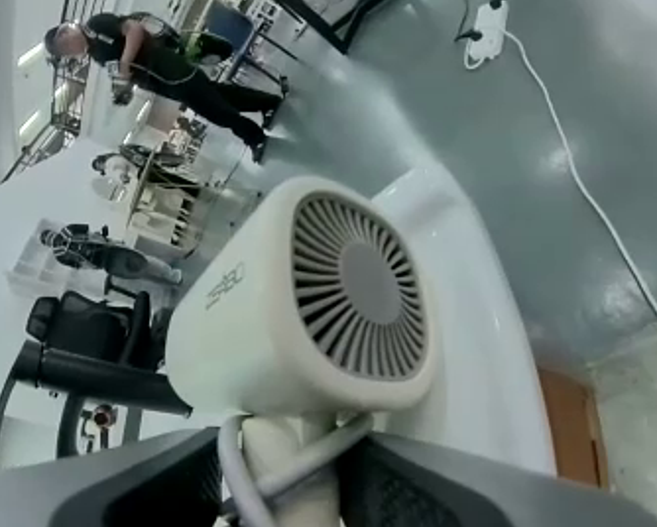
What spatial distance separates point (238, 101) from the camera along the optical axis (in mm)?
1902

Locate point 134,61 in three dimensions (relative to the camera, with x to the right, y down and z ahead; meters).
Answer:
(-1.090, -1.222, 1.341)

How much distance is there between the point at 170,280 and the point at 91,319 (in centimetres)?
105.9

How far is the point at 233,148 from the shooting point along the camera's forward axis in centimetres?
288.2

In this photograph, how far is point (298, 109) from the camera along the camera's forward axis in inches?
66.50

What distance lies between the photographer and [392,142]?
2.990 ft

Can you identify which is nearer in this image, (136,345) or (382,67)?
(382,67)

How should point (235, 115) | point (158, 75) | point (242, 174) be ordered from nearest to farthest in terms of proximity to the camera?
point (158, 75), point (235, 115), point (242, 174)

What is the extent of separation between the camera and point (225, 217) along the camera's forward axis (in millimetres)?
2225

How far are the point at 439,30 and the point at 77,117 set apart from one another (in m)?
7.612

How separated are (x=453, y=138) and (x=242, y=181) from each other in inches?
67.95

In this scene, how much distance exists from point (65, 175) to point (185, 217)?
1947mm

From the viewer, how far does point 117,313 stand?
1.822m

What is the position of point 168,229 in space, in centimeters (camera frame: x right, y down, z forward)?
(-223.8, -51.4, 377.6)

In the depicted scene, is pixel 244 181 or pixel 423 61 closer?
pixel 423 61

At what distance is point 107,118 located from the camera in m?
5.273

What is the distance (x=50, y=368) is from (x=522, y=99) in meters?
0.925

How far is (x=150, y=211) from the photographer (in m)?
3.575

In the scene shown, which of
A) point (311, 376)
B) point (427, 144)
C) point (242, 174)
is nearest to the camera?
point (311, 376)

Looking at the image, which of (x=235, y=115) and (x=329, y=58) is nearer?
(x=329, y=58)

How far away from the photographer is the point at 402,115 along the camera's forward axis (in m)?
0.912

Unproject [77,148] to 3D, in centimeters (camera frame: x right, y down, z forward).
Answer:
(-399.3, -197.9, 366.0)

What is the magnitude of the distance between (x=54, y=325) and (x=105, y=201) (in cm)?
262.3
